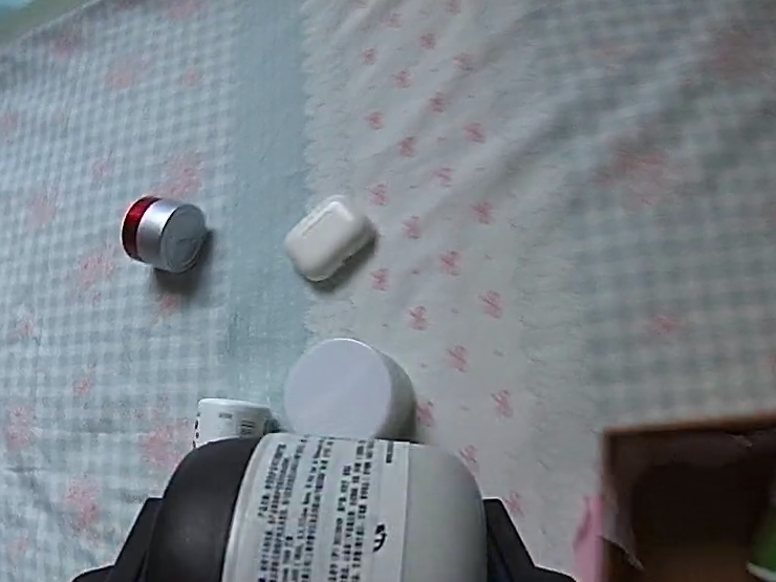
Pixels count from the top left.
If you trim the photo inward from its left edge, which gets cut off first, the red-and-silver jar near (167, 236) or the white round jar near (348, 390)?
the red-and-silver jar
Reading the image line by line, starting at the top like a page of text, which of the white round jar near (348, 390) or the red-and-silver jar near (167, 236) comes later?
the white round jar
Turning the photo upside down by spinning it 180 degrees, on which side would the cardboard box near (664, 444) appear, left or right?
left
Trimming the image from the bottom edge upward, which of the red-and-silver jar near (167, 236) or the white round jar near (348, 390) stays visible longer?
the red-and-silver jar
